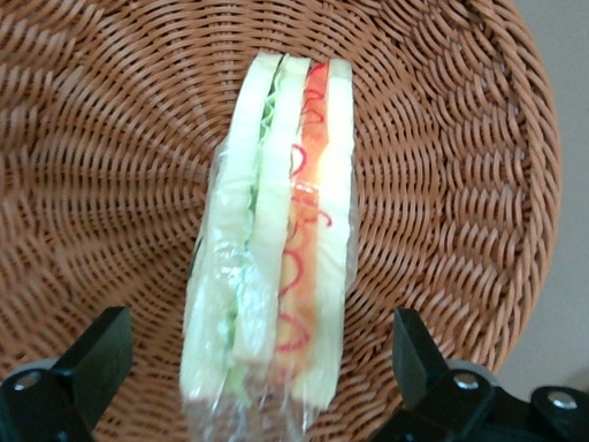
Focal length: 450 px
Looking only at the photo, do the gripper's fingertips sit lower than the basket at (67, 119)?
Yes.
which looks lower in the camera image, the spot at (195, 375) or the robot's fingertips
In the camera image, the spot at (195, 375) appears lower than the robot's fingertips.
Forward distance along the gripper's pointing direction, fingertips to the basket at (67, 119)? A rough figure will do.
Close to 3in.
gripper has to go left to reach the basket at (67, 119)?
yes
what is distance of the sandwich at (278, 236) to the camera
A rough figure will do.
Estimated at 6in.
